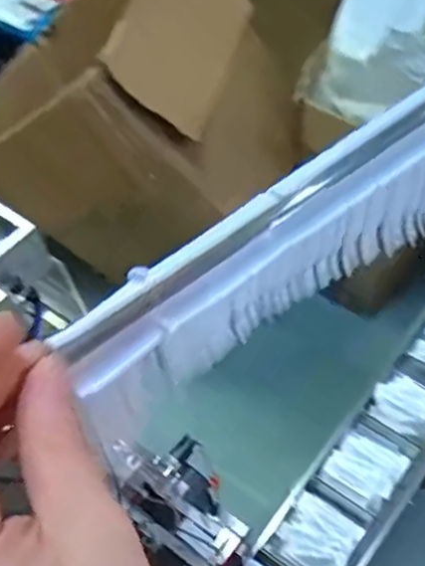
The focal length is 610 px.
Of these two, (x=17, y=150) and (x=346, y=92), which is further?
(x=17, y=150)

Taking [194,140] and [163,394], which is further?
[163,394]

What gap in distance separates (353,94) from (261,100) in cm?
18.6

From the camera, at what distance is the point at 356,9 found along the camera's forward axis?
1.149m

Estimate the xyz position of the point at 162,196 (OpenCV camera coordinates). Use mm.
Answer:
(-97, -168, 1246)

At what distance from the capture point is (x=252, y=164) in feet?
4.172

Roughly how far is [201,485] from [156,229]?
0.521 metres

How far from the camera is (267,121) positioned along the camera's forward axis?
1242 millimetres

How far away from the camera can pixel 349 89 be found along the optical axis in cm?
123.4

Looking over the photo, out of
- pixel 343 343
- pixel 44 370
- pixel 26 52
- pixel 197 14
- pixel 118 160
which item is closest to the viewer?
pixel 44 370

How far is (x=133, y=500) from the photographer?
0.982 meters

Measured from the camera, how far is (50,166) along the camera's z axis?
1.548m

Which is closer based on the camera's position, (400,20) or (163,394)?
(400,20)

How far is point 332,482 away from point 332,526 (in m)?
0.075

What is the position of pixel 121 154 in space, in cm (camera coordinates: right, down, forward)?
(-16.6, -23.4, 118.3)

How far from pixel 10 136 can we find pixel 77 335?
1.434 m

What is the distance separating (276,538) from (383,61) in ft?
2.717

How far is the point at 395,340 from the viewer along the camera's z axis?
1.438 m

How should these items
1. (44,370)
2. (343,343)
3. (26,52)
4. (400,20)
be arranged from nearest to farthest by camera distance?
(44,370), (400,20), (343,343), (26,52)

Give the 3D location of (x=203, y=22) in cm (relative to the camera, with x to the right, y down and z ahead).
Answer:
(-1.5, -52.6, 131.8)

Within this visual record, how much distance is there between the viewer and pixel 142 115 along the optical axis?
1.171 meters

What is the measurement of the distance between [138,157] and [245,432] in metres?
0.788

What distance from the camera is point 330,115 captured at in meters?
1.267
